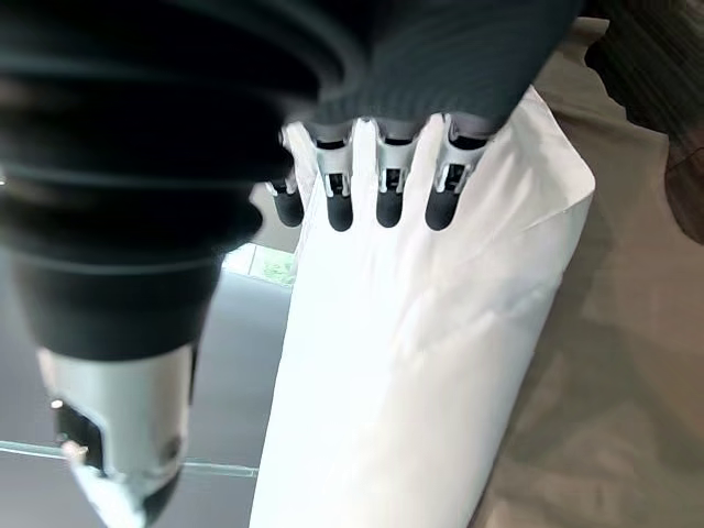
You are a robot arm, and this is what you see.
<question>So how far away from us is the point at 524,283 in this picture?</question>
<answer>324 mm</answer>
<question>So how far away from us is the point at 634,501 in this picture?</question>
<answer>260 mm</answer>
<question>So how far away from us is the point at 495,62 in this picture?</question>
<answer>74 mm</answer>
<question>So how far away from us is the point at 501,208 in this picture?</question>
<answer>384 mm</answer>
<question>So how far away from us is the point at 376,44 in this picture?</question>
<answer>65 mm</answer>
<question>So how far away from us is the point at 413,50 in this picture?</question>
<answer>68 mm</answer>
